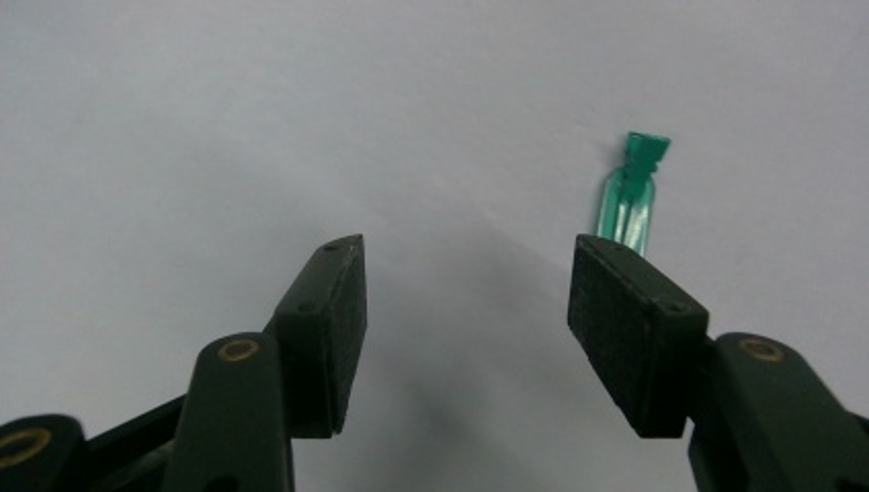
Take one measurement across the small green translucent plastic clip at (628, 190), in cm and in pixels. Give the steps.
True size ≈ 1.5 cm
Edges: (603, 185), (653, 196)
Size in pixels = sqrt((653 - 603)^2 + (196 - 185)^2) = 51 px
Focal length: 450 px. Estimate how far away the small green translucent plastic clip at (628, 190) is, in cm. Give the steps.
Depth = focal length * true size / size in pixels = 450 * 1.5 / 51 = 13.2 cm
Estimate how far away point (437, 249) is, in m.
0.134
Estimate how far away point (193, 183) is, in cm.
13.2
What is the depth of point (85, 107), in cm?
13.1
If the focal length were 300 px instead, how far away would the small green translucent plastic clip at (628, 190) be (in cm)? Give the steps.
Depth = focal length * true size / size in pixels = 300 * 1.5 / 51 = 8.8 cm
